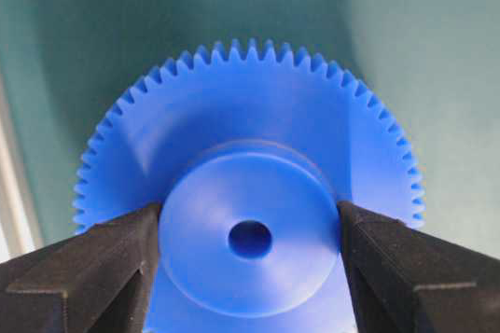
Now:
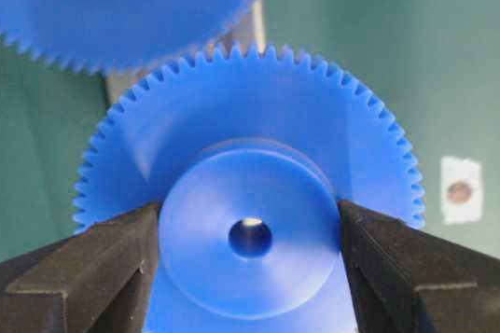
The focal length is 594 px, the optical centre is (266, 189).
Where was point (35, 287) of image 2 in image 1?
on the gripper
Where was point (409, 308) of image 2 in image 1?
on the gripper
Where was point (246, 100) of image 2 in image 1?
moved
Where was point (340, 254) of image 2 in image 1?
moved
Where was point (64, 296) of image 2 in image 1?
on the gripper
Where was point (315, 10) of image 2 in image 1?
out of view
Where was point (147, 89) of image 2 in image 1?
moved
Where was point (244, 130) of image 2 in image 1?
moved
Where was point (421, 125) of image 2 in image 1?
hidden
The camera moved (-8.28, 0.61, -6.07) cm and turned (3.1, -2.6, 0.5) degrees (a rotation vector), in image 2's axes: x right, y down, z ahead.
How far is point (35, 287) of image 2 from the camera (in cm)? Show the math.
Match in image 1: it moves with the camera, so can't triangulate
Estimated depth: about 9.9 cm
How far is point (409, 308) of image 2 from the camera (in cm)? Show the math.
Match in image 1: it moves with the camera, so can't triangulate
Estimated depth: about 9.6 cm
